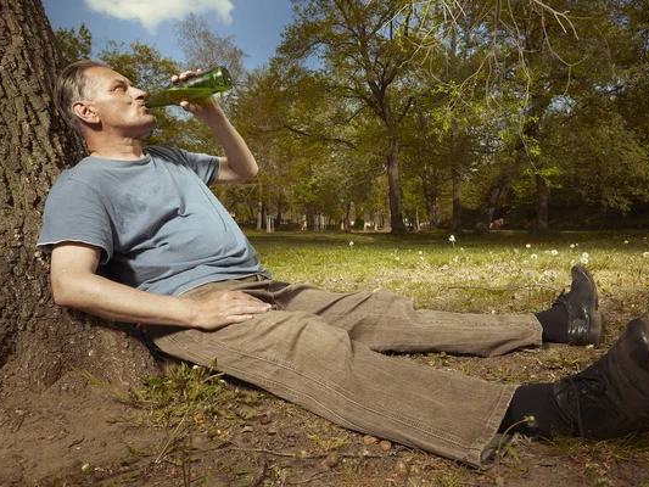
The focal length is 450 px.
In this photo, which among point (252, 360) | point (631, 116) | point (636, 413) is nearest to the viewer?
point (636, 413)

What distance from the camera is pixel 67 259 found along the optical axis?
85.4 inches

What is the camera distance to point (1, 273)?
7.56ft

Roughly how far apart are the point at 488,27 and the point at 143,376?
891cm

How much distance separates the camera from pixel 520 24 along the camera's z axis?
16322mm

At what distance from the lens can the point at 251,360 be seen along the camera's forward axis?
223 centimetres

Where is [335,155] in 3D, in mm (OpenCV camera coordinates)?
(719, -5646, 28726)

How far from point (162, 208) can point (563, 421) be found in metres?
2.26

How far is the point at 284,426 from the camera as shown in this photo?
7.26ft

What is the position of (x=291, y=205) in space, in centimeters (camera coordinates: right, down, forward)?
(-256, -302, 3548)

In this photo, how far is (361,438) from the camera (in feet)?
6.75

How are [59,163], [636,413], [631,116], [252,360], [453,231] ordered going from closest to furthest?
[636,413], [252,360], [59,163], [631,116], [453,231]

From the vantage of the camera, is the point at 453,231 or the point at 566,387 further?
the point at 453,231

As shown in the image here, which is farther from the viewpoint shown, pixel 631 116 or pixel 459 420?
pixel 631 116

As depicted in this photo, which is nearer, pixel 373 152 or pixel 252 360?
pixel 252 360

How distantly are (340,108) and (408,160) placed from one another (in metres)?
5.77

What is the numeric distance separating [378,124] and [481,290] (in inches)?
877

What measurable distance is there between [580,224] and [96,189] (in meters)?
38.5

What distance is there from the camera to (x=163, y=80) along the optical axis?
2258cm

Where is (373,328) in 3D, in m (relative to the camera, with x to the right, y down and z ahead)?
(0.31, 0.54, 2.86)

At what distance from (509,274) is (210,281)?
476 centimetres

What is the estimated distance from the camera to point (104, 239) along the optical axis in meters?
2.23

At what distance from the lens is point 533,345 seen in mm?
2980
